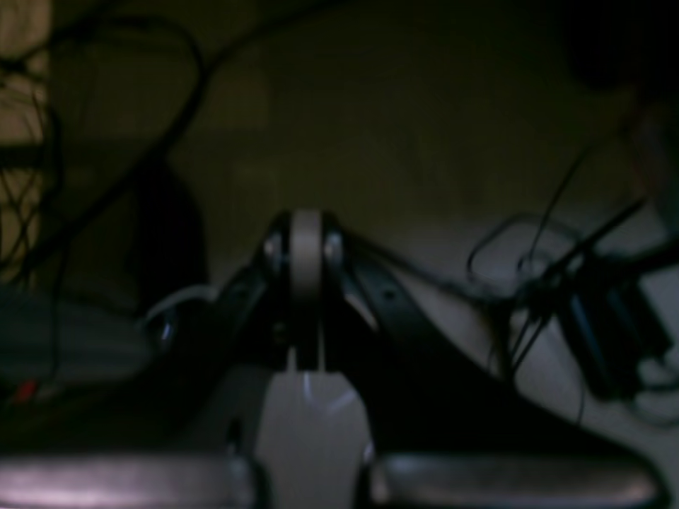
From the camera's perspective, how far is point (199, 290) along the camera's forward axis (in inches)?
27.60

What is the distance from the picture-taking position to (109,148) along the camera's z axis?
727 mm

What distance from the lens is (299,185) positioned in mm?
778

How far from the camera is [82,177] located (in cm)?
70.6

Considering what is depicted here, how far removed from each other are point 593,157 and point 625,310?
34.4 cm

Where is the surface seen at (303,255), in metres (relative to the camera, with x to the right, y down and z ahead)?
(-0.009, 0.000, 0.094)

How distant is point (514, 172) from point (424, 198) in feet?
0.71

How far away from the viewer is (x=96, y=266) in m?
0.68

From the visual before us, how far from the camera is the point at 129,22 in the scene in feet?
2.59

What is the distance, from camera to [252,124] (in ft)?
2.59

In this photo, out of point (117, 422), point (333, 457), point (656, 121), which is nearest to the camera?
point (117, 422)

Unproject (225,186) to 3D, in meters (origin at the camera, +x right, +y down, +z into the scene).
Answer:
(-0.225, -0.135, 0.752)

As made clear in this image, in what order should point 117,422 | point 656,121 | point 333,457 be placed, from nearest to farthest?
point 117,422 < point 333,457 < point 656,121

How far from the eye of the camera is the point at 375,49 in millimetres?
875

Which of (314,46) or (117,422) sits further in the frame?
(314,46)

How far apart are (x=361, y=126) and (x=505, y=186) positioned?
333 millimetres

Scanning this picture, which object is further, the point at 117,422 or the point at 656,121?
the point at 656,121

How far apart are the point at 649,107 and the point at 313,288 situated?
1.19 meters

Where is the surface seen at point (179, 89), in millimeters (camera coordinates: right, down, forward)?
(-331, -341, 778)

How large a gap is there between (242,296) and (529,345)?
2.686 feet

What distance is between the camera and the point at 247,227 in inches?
29.19

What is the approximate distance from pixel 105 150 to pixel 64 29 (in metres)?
0.29

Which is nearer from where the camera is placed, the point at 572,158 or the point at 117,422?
the point at 117,422
